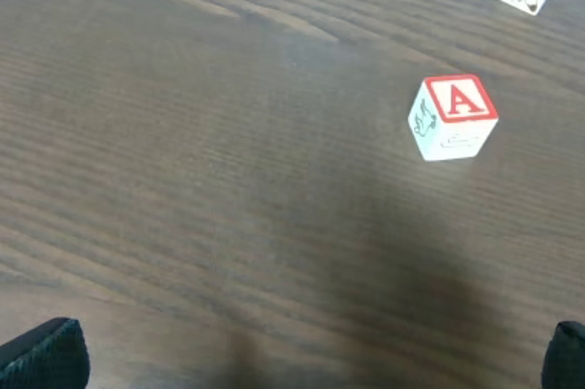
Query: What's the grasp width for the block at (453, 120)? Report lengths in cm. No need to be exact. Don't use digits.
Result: four centimetres
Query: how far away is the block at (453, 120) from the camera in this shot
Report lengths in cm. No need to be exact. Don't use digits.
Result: twenty-three centimetres
